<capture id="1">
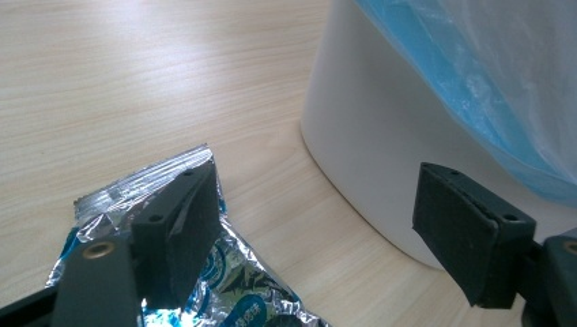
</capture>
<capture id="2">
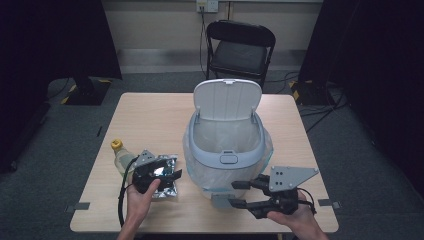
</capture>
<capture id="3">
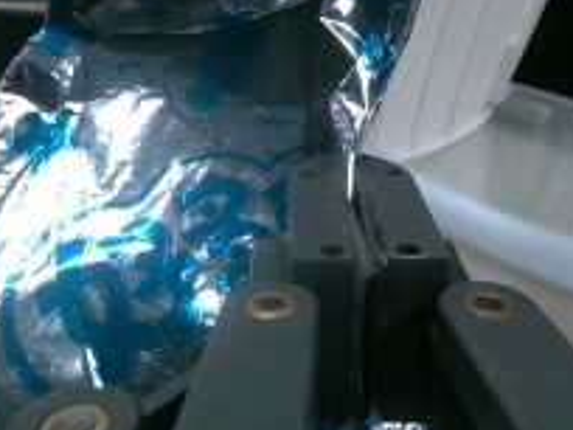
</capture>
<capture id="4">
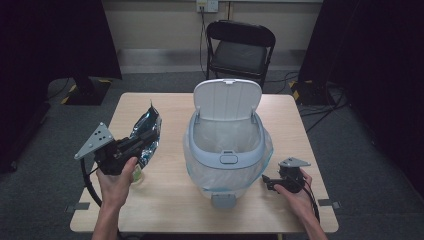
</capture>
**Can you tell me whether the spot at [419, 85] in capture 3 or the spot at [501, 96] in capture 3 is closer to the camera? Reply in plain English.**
The nearer one is the spot at [419, 85] in capture 3.

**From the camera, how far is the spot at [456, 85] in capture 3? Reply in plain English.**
0.299m, roughly.

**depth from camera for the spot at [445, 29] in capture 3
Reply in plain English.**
0.269m or so.

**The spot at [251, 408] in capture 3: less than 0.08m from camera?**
yes

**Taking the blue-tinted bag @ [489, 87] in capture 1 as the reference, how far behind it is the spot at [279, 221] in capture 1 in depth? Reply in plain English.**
By about 0.091m.

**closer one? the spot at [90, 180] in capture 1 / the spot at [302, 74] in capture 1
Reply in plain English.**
The spot at [90, 180] in capture 1 is the nearer one.

